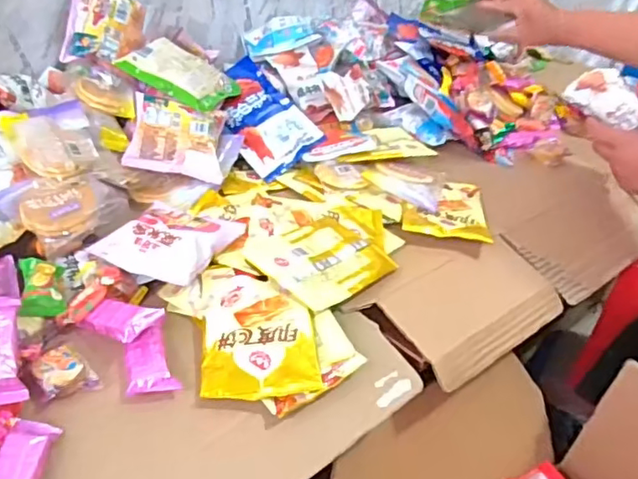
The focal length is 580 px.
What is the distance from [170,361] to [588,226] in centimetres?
60.5

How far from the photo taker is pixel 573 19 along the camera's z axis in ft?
3.273

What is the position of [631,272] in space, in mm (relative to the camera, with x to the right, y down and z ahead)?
(430, 45, 892)

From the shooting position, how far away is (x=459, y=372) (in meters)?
0.613

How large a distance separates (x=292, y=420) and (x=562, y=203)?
1.802ft

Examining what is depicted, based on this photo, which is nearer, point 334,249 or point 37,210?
point 37,210

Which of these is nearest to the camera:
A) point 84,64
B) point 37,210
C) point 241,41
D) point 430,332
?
point 37,210

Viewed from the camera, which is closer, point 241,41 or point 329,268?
point 329,268

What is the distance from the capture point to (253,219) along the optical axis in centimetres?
65.0

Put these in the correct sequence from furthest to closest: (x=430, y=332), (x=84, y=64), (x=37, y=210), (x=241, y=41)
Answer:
(x=241, y=41) → (x=84, y=64) → (x=430, y=332) → (x=37, y=210)

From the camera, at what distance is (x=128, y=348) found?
1.655 ft

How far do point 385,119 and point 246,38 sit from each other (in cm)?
27.9

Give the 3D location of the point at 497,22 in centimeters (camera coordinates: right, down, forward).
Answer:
(30.1, -37.5, 105.7)

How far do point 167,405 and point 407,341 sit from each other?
9.90 inches

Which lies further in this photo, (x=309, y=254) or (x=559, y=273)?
(x=559, y=273)

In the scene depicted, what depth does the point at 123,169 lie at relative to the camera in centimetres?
64.7

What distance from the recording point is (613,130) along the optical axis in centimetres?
83.4

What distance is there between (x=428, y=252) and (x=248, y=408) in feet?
0.977

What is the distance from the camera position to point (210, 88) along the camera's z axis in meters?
0.750

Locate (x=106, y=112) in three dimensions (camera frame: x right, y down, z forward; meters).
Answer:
(-0.265, -0.158, 0.689)

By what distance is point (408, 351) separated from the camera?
59.7 centimetres

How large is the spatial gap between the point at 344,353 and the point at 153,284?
0.661ft

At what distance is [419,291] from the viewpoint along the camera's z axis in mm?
648
